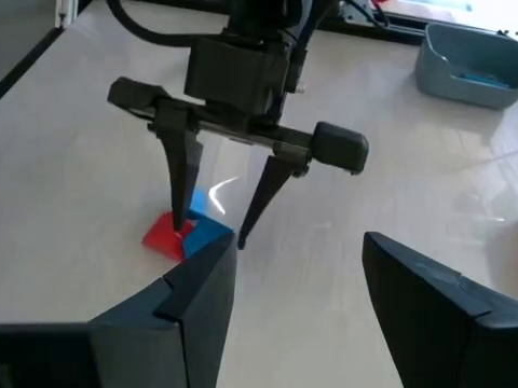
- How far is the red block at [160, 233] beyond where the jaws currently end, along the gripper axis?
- roughly 15.6 cm
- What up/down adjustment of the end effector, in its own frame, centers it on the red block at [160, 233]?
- 7.5 cm down
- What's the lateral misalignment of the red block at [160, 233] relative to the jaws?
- 10.3 cm left
